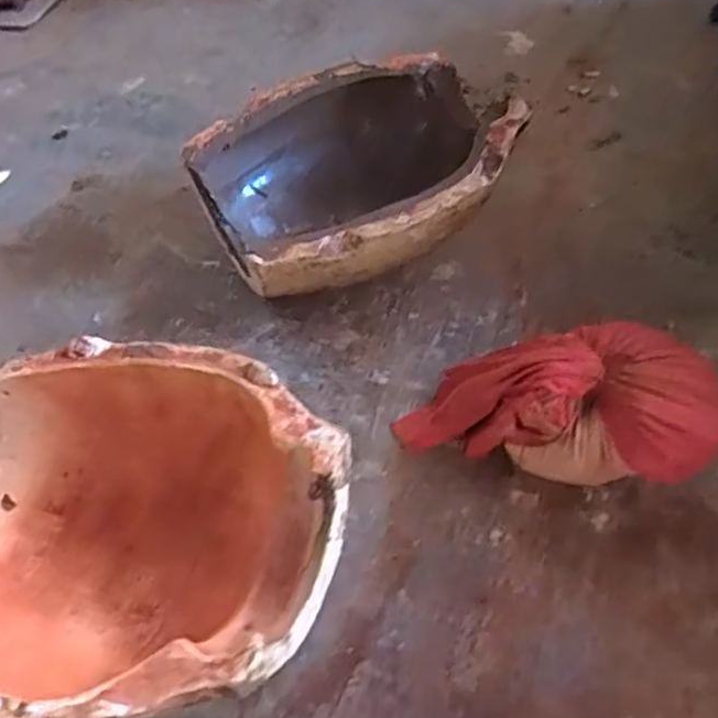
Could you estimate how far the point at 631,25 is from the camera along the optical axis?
96.0 centimetres

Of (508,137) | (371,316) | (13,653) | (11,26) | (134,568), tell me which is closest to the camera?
(13,653)

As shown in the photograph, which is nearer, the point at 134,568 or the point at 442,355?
the point at 134,568

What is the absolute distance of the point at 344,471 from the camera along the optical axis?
49.7 cm

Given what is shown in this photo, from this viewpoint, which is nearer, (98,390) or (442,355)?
(98,390)

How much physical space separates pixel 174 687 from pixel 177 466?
0.234 metres

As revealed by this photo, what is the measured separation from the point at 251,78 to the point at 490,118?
52.0 cm

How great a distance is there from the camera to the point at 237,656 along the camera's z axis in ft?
1.284

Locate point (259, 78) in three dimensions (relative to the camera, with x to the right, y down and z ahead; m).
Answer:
(-0.158, -0.444, 1.068)

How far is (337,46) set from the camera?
1.141 m

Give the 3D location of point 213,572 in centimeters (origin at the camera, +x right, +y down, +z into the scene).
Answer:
(-11.8, 17.3, 55.7)

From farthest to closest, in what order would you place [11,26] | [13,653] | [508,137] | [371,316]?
[11,26]
[371,316]
[508,137]
[13,653]

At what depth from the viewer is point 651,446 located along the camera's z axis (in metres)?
0.563

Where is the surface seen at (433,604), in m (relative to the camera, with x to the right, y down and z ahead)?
(0.061, 0.200, 0.558)

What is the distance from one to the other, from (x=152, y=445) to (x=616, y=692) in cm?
42.0

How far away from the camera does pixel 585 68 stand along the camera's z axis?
3.349 ft

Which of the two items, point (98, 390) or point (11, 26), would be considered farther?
point (11, 26)

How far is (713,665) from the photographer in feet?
1.656

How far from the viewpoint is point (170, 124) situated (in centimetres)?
103.9

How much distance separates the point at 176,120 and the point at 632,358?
0.785 m

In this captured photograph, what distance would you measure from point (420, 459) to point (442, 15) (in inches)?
33.23

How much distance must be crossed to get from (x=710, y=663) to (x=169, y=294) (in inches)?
25.73

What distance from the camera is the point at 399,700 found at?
519mm
